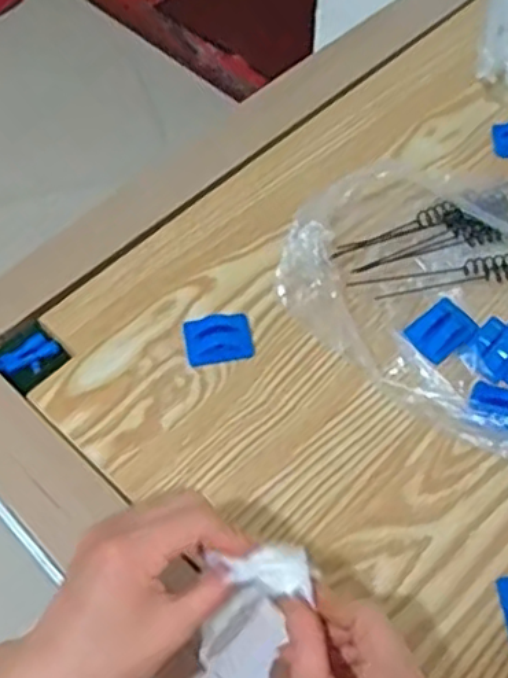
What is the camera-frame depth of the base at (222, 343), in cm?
54.3
